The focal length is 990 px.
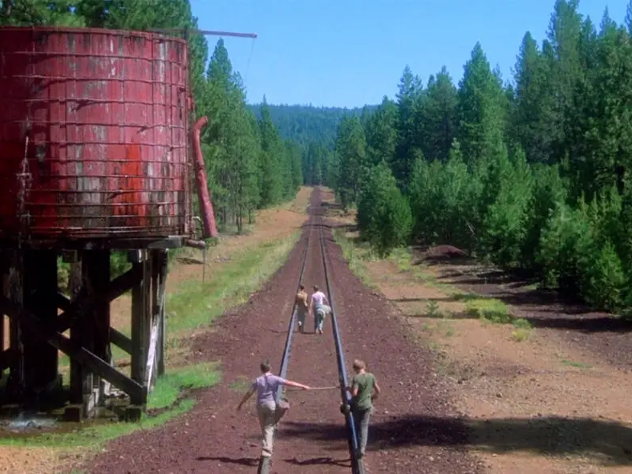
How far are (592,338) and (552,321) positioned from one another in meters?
3.72

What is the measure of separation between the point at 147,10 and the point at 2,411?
20.7m

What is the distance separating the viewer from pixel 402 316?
27867 mm

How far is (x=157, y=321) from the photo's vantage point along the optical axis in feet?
54.7

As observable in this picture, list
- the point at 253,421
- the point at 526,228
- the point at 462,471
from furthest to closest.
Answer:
the point at 526,228
the point at 253,421
the point at 462,471

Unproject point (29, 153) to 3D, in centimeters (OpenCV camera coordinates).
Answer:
(-412, -120, 1406)

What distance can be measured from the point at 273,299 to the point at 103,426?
686 inches

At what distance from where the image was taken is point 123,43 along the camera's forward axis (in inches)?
572

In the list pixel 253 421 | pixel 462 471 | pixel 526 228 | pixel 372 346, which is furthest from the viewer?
pixel 526 228

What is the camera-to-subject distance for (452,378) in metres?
17.5

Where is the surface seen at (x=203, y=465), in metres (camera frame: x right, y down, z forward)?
(-1.26, 2.56, 10.99)

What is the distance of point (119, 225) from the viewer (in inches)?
570

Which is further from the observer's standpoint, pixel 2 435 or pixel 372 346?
pixel 372 346

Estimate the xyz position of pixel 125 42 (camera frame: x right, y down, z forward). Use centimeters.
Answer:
(-282, -288, 1454)

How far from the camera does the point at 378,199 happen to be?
6581cm

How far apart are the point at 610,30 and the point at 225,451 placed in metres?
68.5

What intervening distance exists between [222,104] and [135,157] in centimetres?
4462

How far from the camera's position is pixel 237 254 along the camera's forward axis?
63204mm

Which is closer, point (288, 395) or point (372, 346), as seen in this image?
point (288, 395)

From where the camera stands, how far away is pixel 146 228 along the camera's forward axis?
14.8 metres

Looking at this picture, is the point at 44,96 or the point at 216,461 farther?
the point at 44,96

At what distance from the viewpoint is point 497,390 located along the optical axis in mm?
16299

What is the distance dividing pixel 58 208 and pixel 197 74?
114 ft
